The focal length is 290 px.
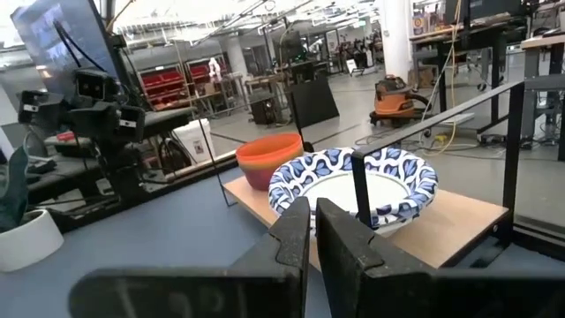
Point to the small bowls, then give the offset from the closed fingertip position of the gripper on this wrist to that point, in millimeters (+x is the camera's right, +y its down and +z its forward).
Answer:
(269,157), offset (-38, -23, 377)

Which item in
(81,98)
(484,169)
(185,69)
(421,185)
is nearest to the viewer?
(421,185)

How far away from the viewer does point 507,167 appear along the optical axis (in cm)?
31.0

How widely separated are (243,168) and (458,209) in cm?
33.1

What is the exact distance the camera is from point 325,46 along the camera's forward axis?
4.477m

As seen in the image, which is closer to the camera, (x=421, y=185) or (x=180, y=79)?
(x=421, y=185)

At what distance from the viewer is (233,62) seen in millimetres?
4391

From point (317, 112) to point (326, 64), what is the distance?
0.992 meters

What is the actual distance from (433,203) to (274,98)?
160.83 inches

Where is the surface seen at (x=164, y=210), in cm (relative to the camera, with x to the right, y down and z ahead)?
(-27.2, 11.3, 63.5)

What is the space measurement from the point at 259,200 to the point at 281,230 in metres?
0.405

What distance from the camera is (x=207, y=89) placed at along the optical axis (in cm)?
437.6

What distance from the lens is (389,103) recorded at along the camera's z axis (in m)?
3.647

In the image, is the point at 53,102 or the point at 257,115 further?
the point at 257,115

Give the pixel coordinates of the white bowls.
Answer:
(350, 187)

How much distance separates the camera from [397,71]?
12.274 ft

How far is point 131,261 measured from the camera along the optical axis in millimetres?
460

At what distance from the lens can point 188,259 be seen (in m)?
0.435

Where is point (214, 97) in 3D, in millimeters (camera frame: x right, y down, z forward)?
(-1104, -981, 4432)
